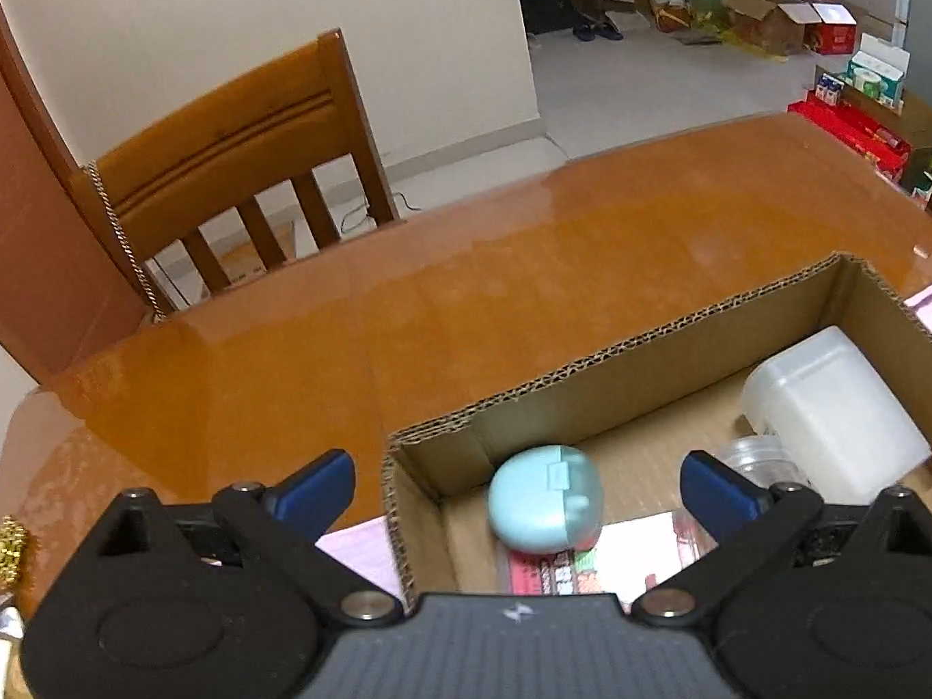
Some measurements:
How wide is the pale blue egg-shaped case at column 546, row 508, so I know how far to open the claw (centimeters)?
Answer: 4.9 cm
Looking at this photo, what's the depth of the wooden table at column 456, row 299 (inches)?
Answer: 13.8 in
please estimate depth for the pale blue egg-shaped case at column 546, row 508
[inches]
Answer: 7.8 in
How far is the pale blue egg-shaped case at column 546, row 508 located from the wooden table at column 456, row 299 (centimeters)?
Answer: 18.8 cm
